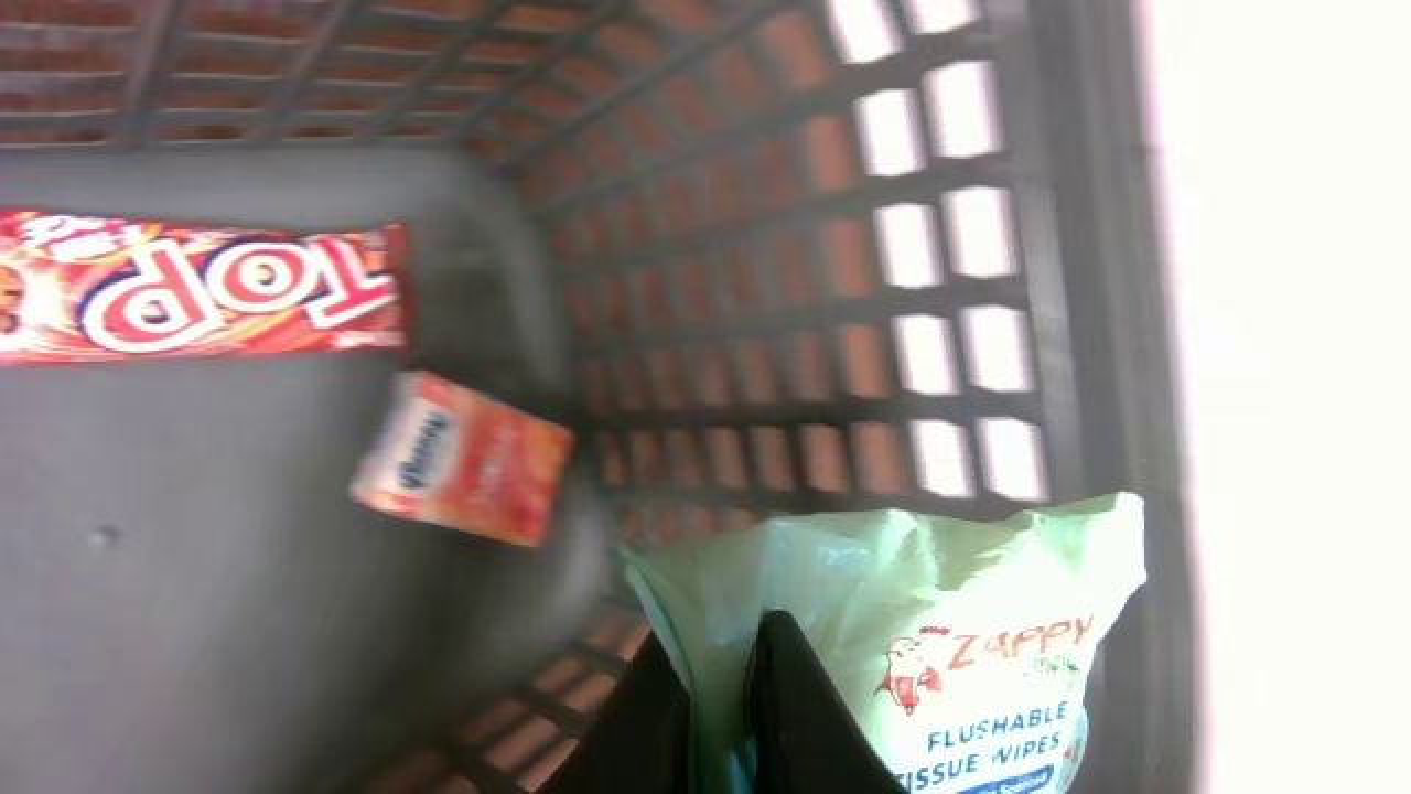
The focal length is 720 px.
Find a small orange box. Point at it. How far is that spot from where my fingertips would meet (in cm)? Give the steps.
Where the fingertips would meet: pixel (702, 651), depth ≈ 9.5 cm
Small orange box: pixel (464, 464), depth ≈ 27.9 cm
Forward = object depth - fingertip depth = 27.9 - 9.5 = 18.4 cm
Right of the fingertips ≈ -9.5 cm
Down from the fingertips ≈ -0.8 cm
Straight-line distance = sqrt(forward^2 + right^2 + down^2) = sqrt(18.4^2 + (-9.5)^2 + (-0.8)^2) = 20.7 cm
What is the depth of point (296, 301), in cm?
24.6
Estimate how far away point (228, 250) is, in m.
0.233
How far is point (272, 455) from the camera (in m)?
0.255
